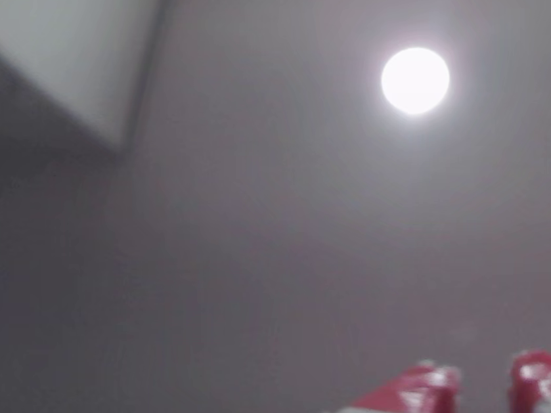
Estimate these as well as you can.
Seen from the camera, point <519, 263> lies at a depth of 0.618 m.
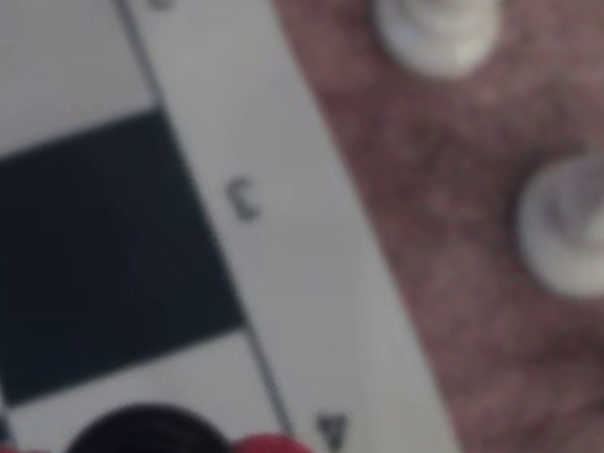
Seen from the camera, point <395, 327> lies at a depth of 0.183 m.
